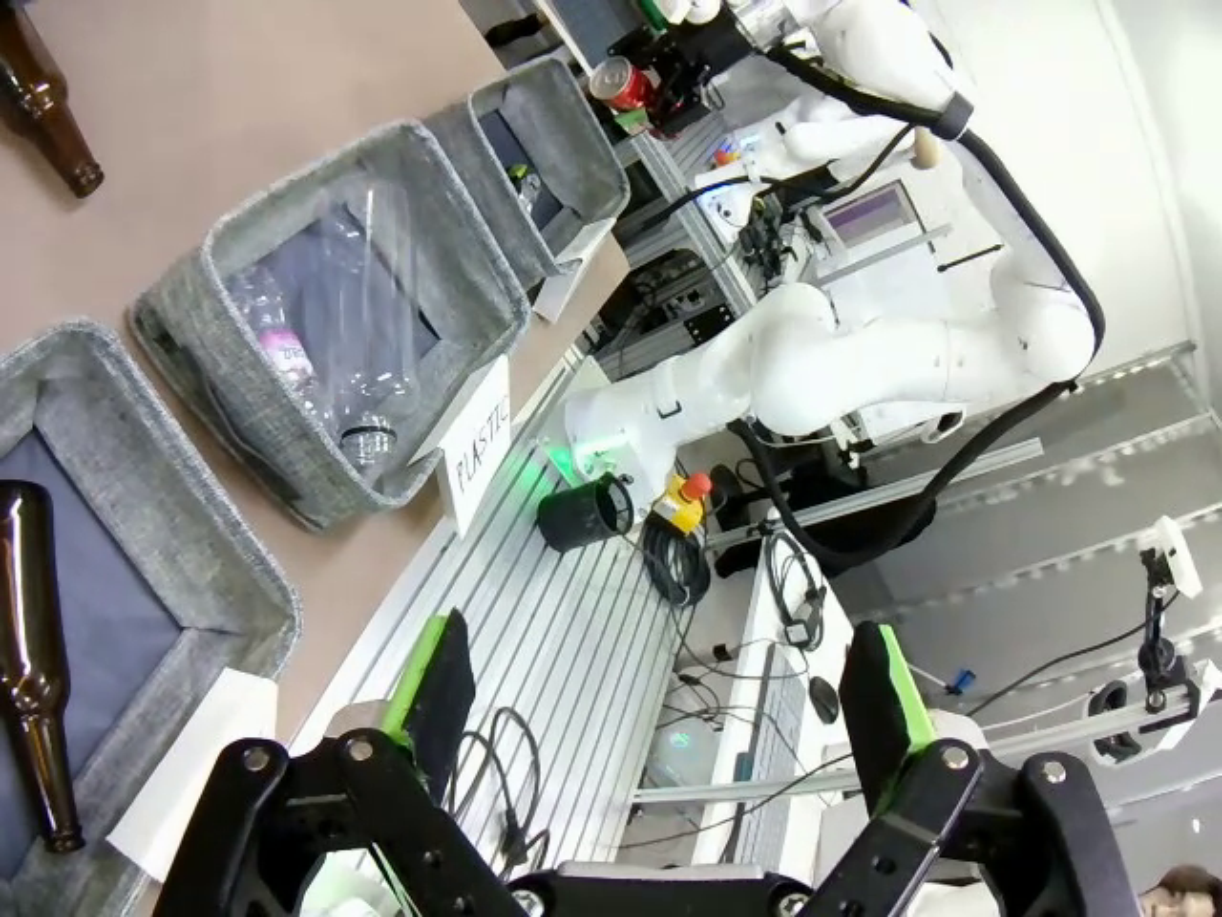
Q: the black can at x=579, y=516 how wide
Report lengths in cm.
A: roughly 7.5 cm
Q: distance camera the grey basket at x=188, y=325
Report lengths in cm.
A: roughly 36.6 cm
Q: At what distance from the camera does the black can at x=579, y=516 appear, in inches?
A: roughly 35.4 in
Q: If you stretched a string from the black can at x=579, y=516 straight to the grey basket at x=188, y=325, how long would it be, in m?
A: roughly 0.595 m
